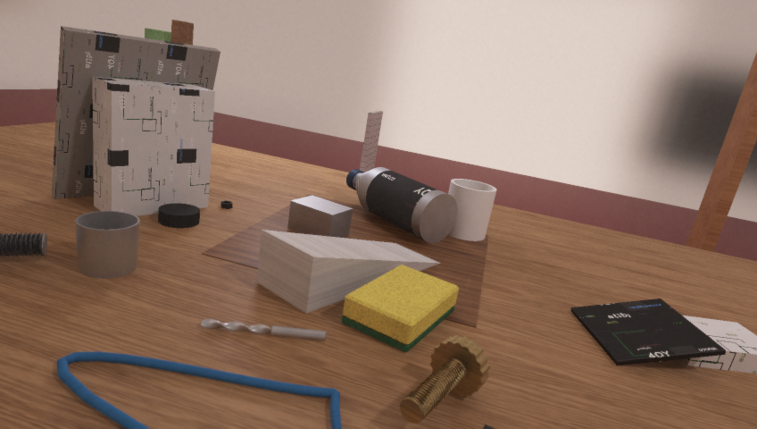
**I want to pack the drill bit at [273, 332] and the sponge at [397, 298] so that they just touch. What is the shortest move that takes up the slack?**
about 2.5cm

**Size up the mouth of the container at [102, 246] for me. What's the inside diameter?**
about 4.4cm

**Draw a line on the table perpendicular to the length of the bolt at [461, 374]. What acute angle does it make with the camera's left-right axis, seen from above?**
about 32 degrees

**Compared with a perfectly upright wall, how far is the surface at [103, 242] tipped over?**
about 1 degree

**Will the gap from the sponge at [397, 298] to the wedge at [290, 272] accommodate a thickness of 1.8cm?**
no

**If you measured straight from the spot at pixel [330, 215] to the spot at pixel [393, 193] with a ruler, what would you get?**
about 11.1cm

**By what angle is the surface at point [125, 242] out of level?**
about 89 degrees

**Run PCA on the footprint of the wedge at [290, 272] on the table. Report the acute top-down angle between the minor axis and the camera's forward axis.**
about 50 degrees

